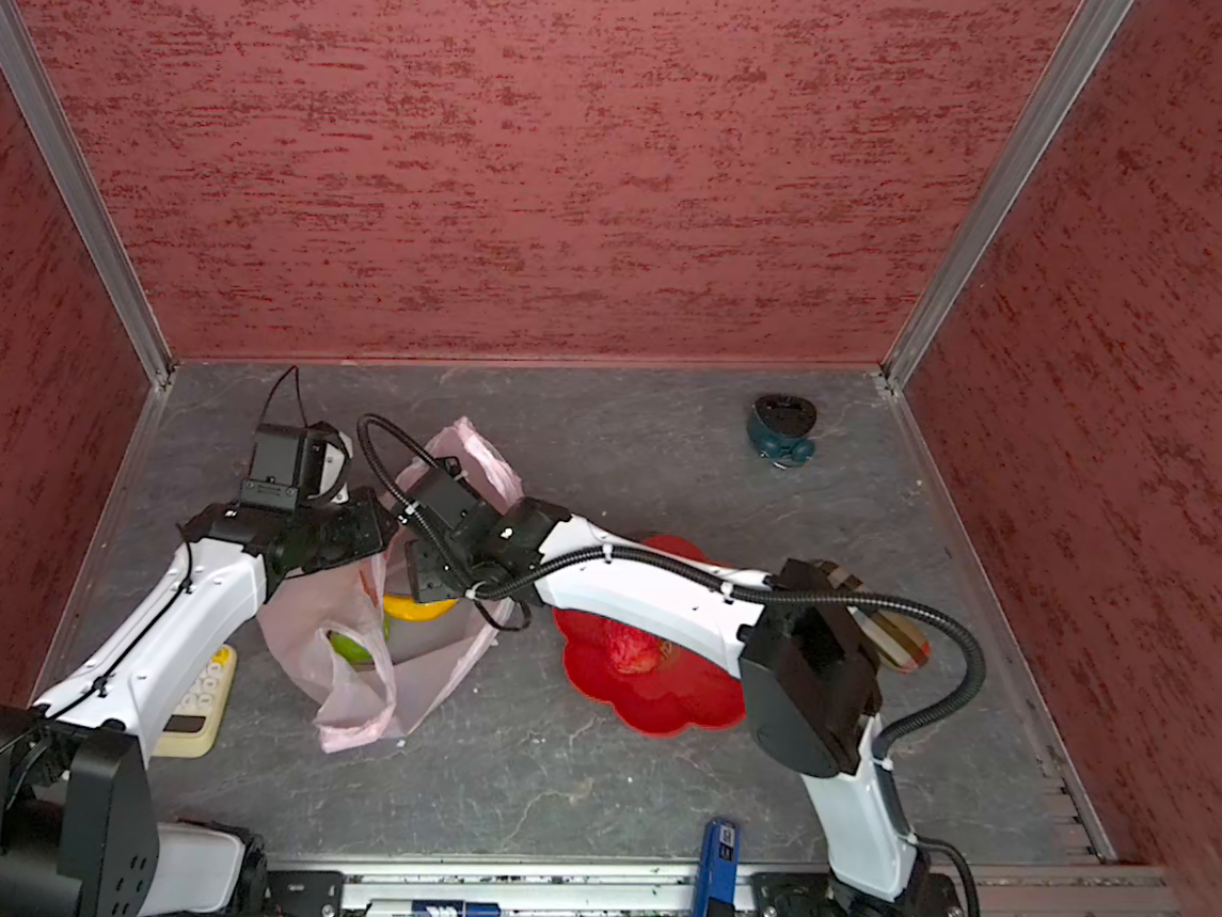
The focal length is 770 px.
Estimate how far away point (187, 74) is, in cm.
90.7
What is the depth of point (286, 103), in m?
0.934
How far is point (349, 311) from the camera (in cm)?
118.7
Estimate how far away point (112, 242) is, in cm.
107.9
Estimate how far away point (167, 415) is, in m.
1.175
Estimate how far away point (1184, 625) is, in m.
0.760
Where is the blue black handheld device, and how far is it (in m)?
(716, 884), 0.755 m
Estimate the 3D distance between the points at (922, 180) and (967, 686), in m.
0.783
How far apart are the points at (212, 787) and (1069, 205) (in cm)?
118.4
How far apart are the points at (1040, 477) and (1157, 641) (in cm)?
23.1
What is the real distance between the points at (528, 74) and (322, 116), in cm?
25.6
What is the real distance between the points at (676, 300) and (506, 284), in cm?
26.1
